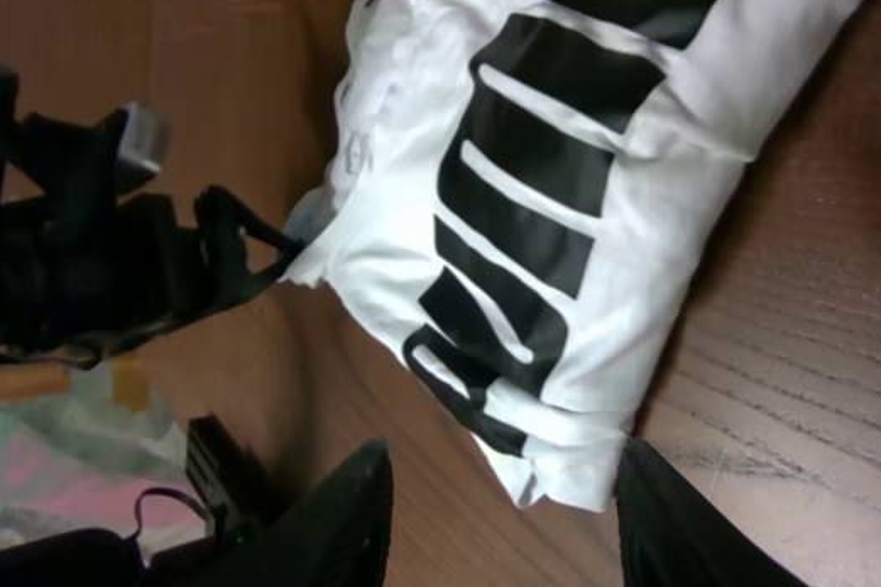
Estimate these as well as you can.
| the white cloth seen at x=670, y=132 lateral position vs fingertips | right by 43 mm |
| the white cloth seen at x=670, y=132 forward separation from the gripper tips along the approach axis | 77 mm |
